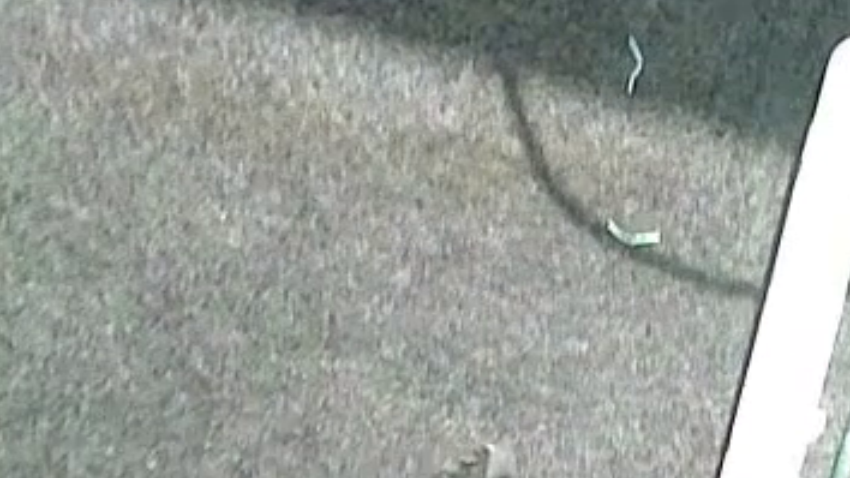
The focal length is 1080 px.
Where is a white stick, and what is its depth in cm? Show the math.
Location: (800, 332)
Endpoints: (727, 441), (804, 460)
Size in pixels = sqrt((804 - 727)**2 + (460 - 441)**2) = 79 px
Physical size ~ 1.4 cm
Depth = focal length * physical size / size in pixels = 1080 * 1.4 / 79 = 19.1 cm
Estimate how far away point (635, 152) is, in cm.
18.6
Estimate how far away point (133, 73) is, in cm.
18.2
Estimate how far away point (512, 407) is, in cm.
18.8
